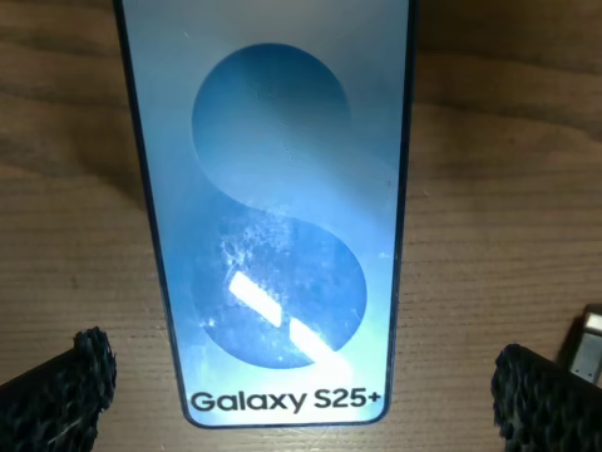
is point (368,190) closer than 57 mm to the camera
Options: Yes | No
No
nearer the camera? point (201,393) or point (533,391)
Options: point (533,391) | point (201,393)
point (533,391)
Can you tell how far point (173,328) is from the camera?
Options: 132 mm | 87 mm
132 mm
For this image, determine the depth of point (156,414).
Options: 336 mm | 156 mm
156 mm
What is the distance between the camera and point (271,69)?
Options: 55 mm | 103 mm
103 mm
